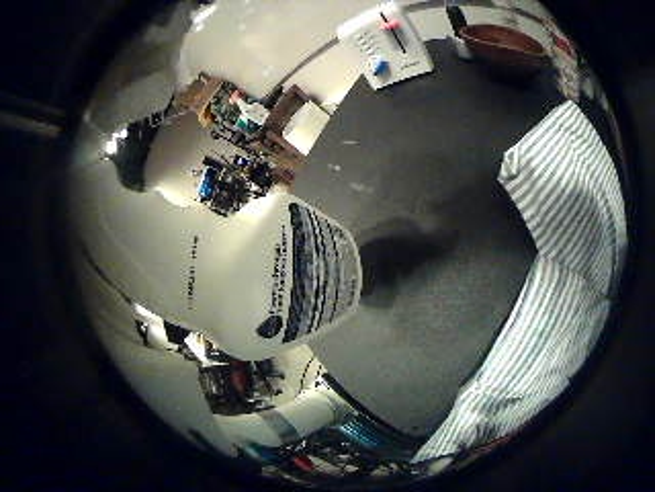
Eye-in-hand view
| depth at point (391,121) | 0.267 m |
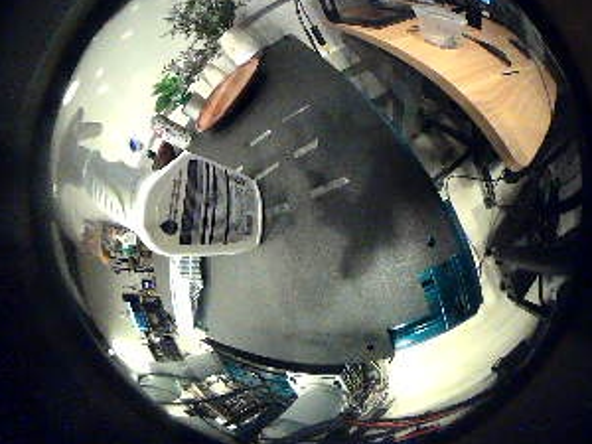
| depth at point (446,218) | 0.096 m |
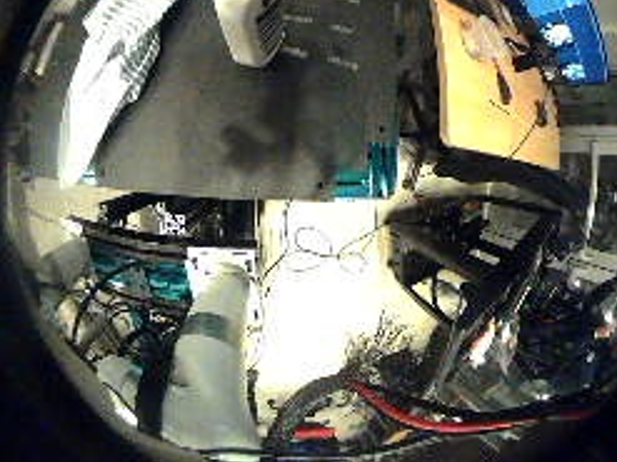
| depth at point (355,23) | 0.171 m |
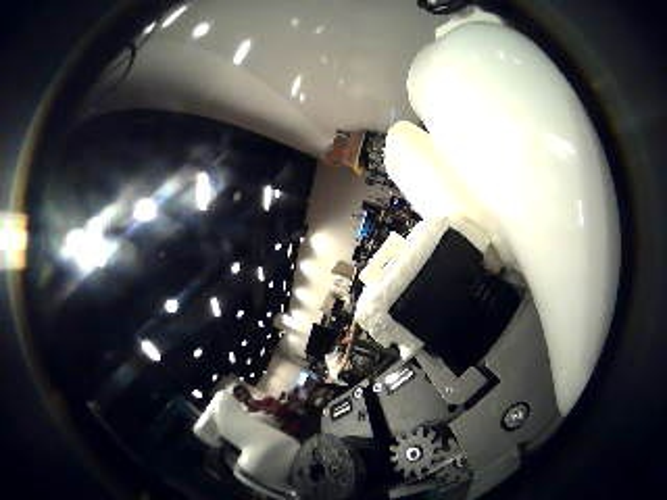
| depth at point (199,230) | 2.639 m |
